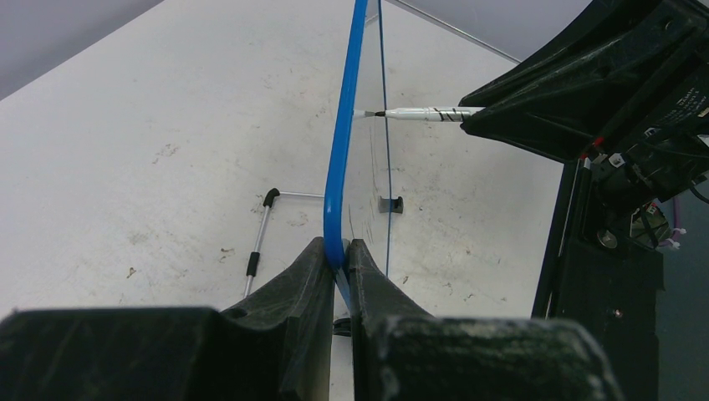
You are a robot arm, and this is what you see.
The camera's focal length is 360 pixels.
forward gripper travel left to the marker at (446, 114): 12 cm
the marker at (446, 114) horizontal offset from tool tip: 7 cm to the right
